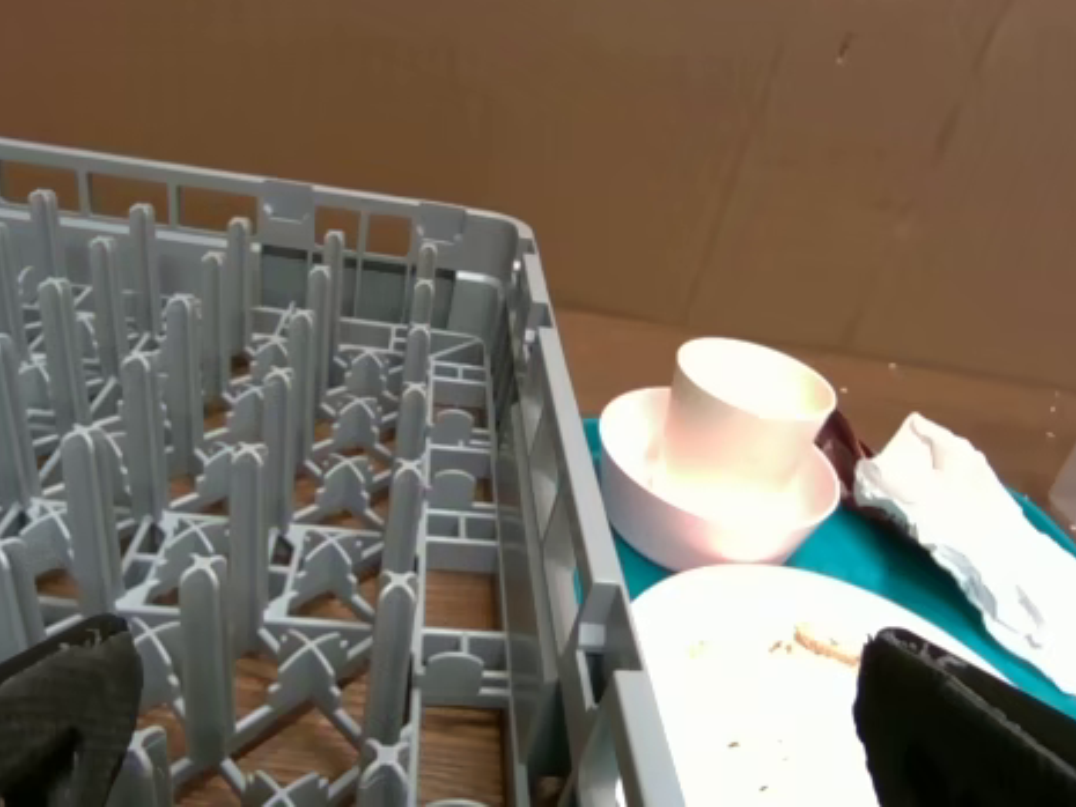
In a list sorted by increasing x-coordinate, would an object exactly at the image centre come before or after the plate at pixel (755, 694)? before
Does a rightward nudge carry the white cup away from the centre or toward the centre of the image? away from the centre
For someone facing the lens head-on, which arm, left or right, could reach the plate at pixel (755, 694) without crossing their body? left
